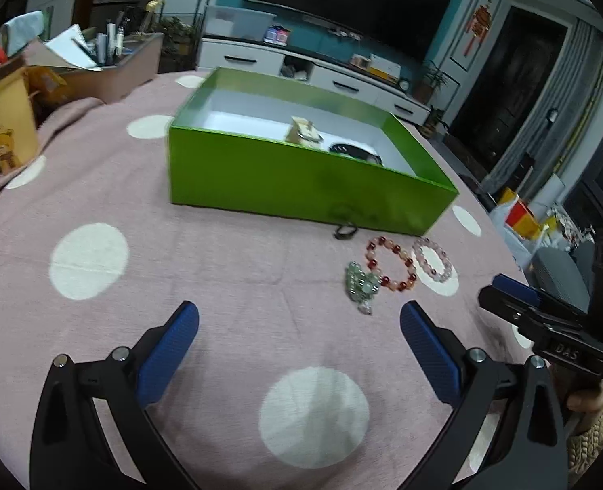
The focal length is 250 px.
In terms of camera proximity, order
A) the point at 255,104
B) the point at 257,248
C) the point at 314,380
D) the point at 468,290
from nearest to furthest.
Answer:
the point at 314,380
the point at 257,248
the point at 468,290
the point at 255,104

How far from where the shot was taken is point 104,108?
247 mm

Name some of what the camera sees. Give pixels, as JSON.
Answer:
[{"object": "yellow bear bottle", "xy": [9, 124]}]

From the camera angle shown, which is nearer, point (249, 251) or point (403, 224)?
point (249, 251)

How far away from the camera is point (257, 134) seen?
299mm

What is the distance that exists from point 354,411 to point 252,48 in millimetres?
1879

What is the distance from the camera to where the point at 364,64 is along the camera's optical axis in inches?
65.97

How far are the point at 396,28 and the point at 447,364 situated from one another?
2409mm

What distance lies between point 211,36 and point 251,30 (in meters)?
0.280

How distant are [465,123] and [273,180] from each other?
314.9 centimetres

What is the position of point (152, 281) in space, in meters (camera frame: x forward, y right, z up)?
(0.145, -0.100, -0.026)

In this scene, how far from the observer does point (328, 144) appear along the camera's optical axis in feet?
1.119

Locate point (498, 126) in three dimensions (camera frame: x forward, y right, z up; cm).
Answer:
(182.3, 215.8, 124.8)

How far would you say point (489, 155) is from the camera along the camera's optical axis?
1993 mm

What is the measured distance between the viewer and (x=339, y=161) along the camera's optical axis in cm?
17.8

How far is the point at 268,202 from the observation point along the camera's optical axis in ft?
0.670

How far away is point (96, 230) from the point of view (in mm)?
147

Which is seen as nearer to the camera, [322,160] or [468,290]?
[322,160]
